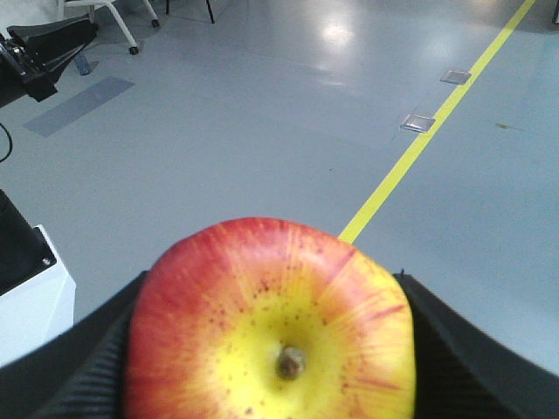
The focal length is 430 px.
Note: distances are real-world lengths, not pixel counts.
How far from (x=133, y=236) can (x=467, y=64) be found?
1879mm

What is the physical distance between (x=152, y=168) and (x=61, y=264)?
142.9 cm

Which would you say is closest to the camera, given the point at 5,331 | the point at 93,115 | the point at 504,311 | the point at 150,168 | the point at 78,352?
the point at 78,352

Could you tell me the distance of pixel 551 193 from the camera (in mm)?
1545

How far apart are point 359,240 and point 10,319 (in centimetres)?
114.7

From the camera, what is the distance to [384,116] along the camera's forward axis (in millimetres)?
2031

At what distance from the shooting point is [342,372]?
0.290 feet

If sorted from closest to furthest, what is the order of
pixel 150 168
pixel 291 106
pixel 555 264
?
pixel 555 264, pixel 150 168, pixel 291 106

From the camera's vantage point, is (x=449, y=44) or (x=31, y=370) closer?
(x=31, y=370)

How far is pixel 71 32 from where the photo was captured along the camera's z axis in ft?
1.419

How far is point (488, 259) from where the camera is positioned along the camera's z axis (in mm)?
1372

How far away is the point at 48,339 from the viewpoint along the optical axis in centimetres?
52.0

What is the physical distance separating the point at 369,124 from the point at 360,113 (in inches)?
4.12

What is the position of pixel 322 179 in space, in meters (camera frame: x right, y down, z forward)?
(0.177, -0.066, 1.763)

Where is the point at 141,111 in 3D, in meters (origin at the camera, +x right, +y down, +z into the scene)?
(-0.759, -0.462, 2.369)

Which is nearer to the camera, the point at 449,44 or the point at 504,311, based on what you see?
the point at 504,311

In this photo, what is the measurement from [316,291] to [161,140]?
2.148 metres

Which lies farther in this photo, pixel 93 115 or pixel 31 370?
pixel 93 115

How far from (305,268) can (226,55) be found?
2.824 m

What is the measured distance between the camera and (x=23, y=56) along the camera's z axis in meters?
0.398

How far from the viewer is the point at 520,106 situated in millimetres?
1949

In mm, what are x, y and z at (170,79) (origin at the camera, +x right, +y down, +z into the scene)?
(-655, -697, 2601)

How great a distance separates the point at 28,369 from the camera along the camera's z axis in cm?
8.2
